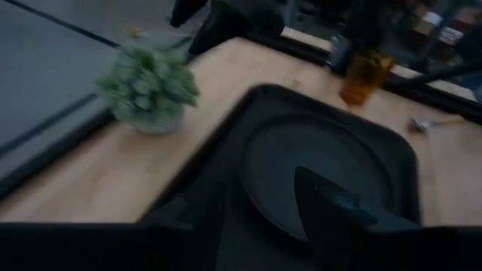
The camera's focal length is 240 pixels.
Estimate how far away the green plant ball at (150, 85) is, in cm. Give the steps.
Actual span: about 12.2 cm
Opposite edges: (115, 61), (183, 107)
Apparent span = sqrt((183 - 115)^2 + (107 - 61)^2) = 82 px
Depth = focal length * actual span / apparent span = 240 * 12.2 / 82 = 35.7 cm
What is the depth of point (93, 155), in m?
0.384
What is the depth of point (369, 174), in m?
0.420
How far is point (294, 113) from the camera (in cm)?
52.0
